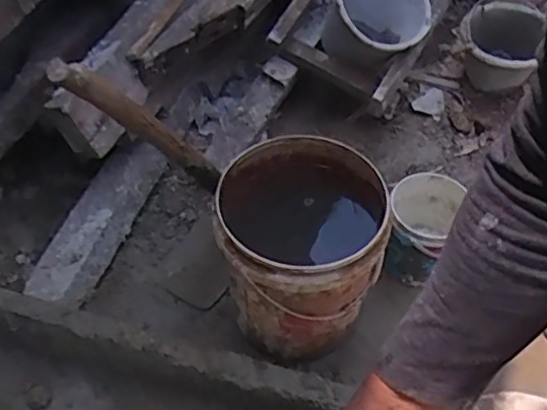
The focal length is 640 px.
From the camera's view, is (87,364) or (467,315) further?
(87,364)

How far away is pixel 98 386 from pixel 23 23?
721 millimetres

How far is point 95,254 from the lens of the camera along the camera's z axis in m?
1.37

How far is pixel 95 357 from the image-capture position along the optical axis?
3.964 feet

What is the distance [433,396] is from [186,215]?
108.4 cm

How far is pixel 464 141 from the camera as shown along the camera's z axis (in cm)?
168.9

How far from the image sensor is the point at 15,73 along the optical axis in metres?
1.40

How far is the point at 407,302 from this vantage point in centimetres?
138.3

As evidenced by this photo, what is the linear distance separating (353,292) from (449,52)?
3.611ft

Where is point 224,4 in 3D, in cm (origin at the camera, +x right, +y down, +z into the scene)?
(-12.0, -49.3, 158.5)

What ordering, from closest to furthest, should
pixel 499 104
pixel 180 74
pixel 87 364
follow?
pixel 87 364, pixel 180 74, pixel 499 104

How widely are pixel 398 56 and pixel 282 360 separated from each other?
842 millimetres

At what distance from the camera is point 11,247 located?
1465mm

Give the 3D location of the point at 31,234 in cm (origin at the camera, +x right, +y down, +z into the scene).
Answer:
(-55.5, 6.9, 149.4)

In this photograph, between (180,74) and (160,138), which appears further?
(180,74)

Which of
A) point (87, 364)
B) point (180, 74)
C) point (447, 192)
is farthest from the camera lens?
point (180, 74)

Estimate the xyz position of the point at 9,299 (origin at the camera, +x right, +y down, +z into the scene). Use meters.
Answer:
(-0.506, 0.182, 1.250)

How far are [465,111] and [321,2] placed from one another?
19.71 inches

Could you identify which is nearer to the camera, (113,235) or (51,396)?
(51,396)

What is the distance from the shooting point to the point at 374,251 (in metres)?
1.06

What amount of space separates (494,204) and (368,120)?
130.1 cm

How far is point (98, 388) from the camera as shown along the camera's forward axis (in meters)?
1.24

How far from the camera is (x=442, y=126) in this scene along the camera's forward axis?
5.697 feet
